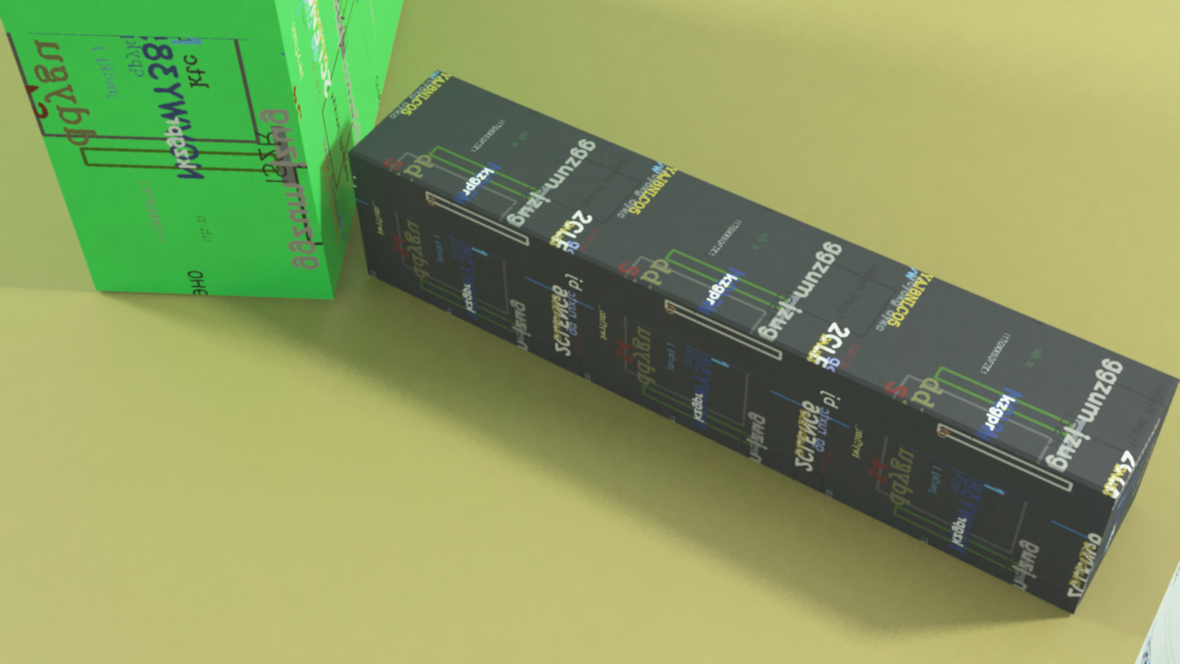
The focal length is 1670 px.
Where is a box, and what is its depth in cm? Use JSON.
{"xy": [764, 334], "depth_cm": 36.4}
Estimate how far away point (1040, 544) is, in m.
0.357
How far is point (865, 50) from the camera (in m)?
0.498
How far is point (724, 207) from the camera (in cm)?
39.1
